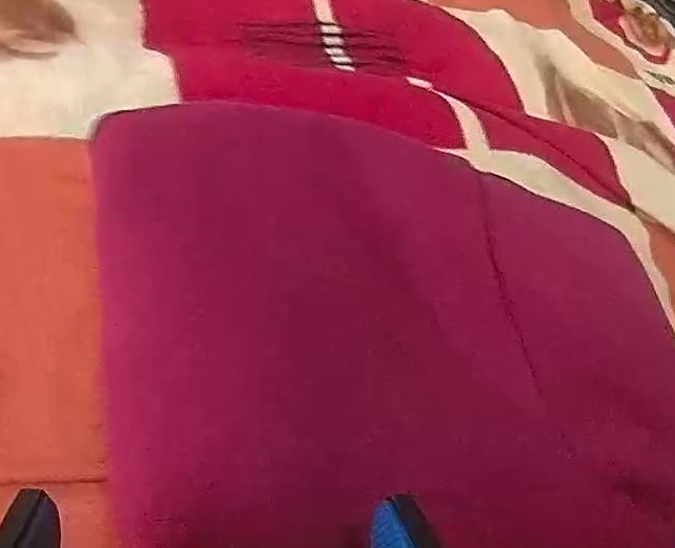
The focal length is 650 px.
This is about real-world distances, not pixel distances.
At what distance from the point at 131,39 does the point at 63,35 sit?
0.144 feet

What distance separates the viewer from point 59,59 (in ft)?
0.905

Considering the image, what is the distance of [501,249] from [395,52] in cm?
28.5

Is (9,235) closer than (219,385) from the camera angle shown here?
No

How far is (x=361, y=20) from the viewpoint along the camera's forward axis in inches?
17.84

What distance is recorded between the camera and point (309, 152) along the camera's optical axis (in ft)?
0.684

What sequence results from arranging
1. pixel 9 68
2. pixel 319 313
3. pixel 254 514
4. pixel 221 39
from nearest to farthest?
pixel 254 514 → pixel 319 313 → pixel 9 68 → pixel 221 39

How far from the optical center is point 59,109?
25.7 centimetres

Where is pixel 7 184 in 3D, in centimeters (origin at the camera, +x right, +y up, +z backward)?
(-13.3, 4.0, -23.8)

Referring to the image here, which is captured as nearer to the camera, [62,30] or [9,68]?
[9,68]

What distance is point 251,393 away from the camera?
0.490 feet

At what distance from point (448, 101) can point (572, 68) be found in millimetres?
286

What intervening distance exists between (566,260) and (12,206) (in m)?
0.209

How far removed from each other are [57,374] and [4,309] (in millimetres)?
35

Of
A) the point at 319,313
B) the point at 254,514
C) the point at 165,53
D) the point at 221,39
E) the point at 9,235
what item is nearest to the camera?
the point at 254,514

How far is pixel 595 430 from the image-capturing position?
173mm

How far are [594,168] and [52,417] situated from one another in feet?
1.044

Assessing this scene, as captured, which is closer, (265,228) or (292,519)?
(292,519)

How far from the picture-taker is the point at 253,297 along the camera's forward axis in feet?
0.552

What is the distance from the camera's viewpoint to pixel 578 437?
0.561 ft

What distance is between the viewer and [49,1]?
0.358 m

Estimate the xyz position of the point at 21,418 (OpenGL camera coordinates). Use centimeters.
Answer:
(-10.3, -4.6, -18.9)

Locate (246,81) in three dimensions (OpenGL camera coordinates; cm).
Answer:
(-3.9, 8.9, -28.5)
